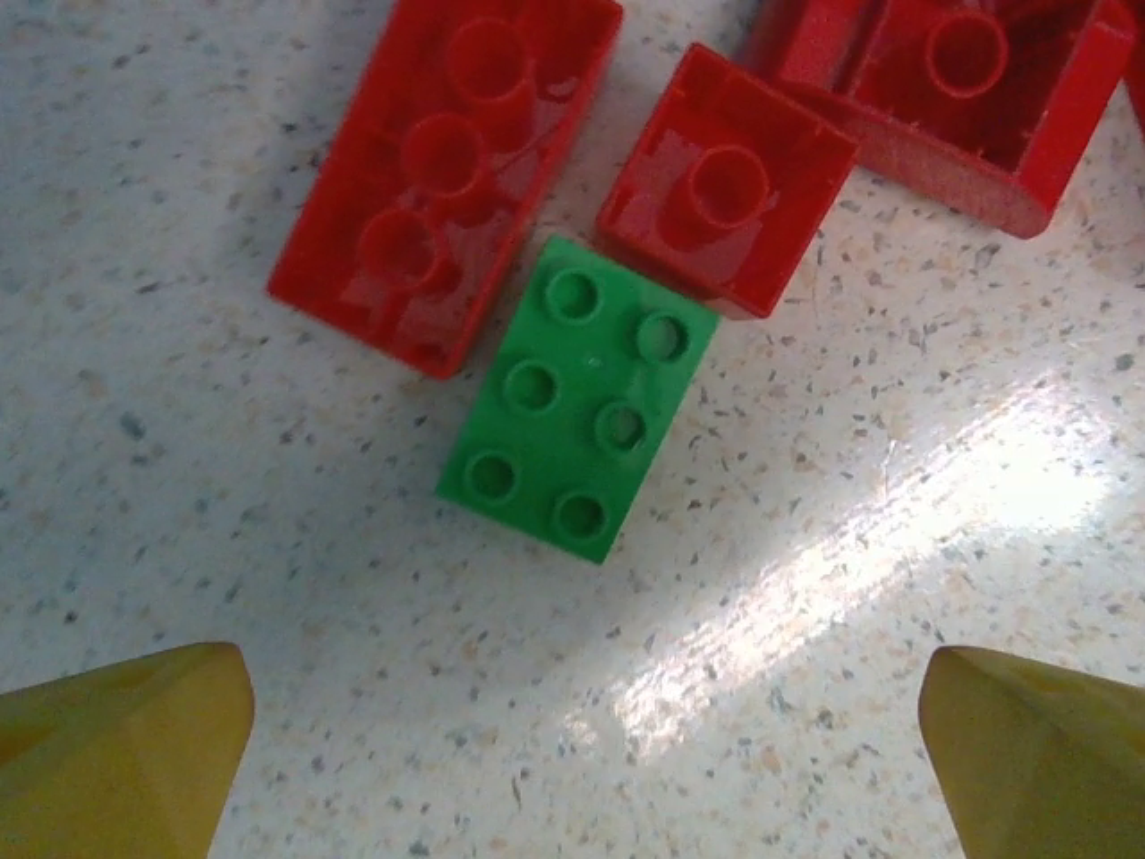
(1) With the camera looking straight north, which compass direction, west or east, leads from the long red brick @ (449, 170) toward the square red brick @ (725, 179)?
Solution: East
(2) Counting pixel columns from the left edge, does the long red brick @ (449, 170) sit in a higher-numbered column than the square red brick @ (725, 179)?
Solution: No
